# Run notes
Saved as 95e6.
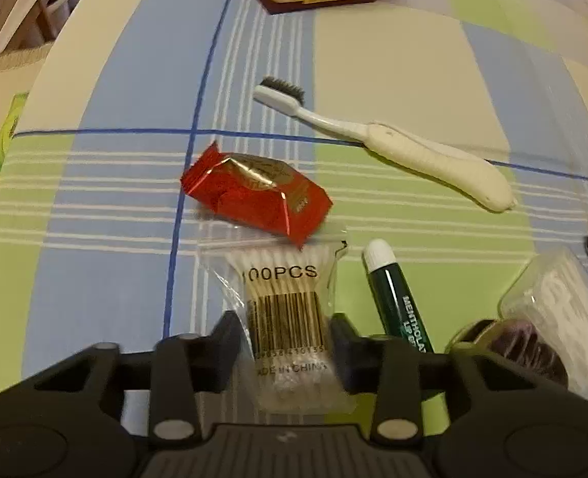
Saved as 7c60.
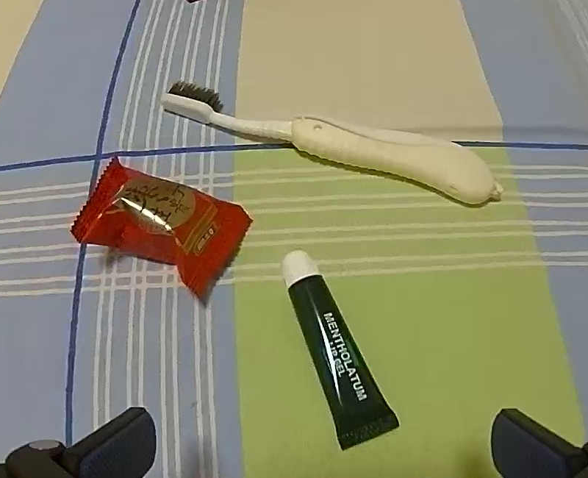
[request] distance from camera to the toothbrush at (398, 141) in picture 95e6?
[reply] 8.5 inches
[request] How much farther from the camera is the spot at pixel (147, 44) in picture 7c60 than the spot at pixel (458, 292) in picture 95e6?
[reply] 4.8 inches
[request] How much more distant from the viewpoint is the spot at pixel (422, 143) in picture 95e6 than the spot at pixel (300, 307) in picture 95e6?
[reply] 2.6 inches
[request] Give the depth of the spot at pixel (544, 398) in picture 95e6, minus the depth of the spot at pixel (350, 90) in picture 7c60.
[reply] -9.4 inches
